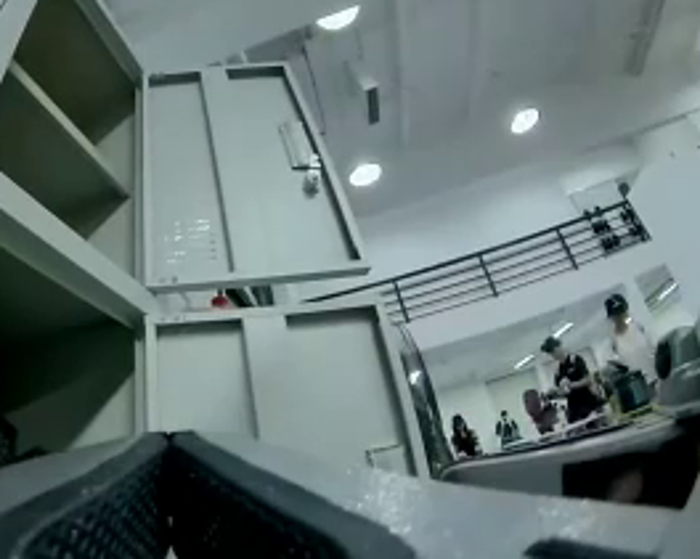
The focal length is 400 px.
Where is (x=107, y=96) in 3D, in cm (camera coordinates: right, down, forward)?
(-39.7, -32.7, 56.1)

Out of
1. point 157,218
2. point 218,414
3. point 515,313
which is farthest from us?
point 515,313

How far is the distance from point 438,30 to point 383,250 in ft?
11.066

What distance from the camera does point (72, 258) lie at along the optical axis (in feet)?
0.857

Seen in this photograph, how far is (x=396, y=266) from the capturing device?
21.787 ft

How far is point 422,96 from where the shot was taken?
5.064 m

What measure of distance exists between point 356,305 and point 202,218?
211 mm

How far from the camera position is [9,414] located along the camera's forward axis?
14.84 inches

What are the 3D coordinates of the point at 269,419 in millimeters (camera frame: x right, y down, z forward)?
(-69, 134, 375)

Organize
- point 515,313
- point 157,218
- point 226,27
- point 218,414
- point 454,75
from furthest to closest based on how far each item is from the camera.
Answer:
point 515,313 → point 454,75 → point 226,27 → point 157,218 → point 218,414

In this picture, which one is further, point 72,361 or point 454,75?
point 454,75

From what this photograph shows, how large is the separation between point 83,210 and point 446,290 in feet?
21.672

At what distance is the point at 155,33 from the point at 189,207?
4.351 ft

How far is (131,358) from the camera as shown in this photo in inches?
15.42

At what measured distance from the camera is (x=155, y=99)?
1.833 ft

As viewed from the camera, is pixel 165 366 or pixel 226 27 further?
pixel 226 27

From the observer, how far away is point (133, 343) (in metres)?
0.396

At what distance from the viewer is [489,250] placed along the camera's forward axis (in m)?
6.572

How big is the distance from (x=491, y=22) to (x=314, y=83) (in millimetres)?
2161

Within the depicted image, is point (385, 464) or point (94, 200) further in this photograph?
point (94, 200)

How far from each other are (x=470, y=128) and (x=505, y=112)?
536mm

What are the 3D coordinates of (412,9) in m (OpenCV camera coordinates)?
(0.869, -2.771, 3.985)

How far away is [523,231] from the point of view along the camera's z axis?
6600 millimetres
